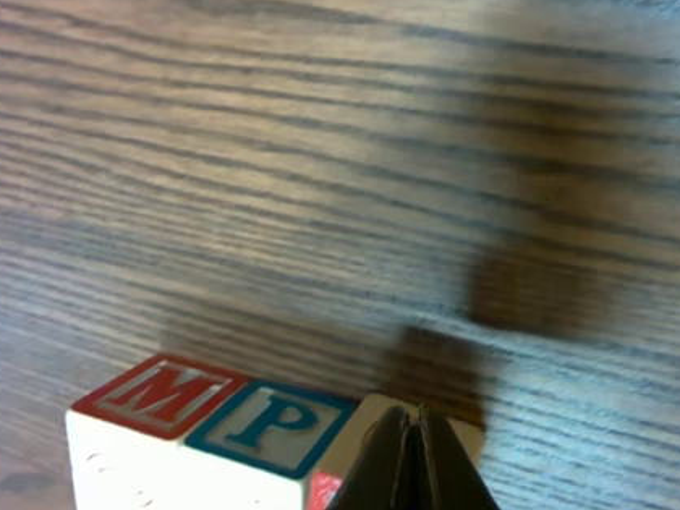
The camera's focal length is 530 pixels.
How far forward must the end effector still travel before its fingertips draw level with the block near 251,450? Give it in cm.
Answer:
1
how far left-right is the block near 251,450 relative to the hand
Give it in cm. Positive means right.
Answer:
-3
